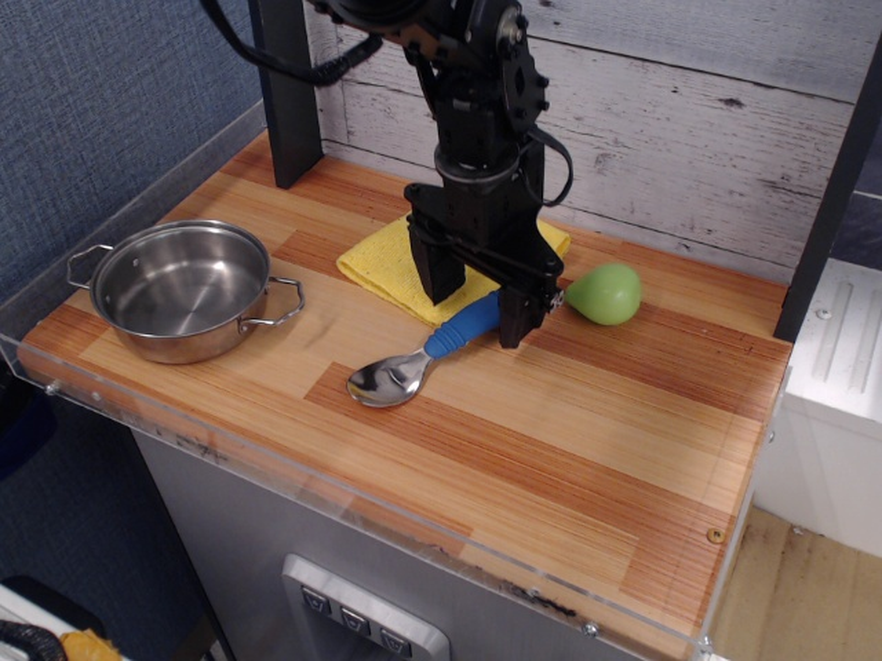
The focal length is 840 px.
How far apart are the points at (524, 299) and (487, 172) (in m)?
0.068
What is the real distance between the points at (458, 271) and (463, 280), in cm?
1.0
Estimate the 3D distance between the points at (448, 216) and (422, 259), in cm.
4.4
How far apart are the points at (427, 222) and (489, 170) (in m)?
0.075
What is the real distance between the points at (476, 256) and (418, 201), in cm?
4.3
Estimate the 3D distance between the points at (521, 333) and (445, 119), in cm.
12.2
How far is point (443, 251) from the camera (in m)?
0.454
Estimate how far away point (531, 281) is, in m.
0.411
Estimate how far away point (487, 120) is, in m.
0.360
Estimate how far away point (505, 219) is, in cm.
41.2
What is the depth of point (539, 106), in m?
0.384
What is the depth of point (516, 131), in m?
0.367
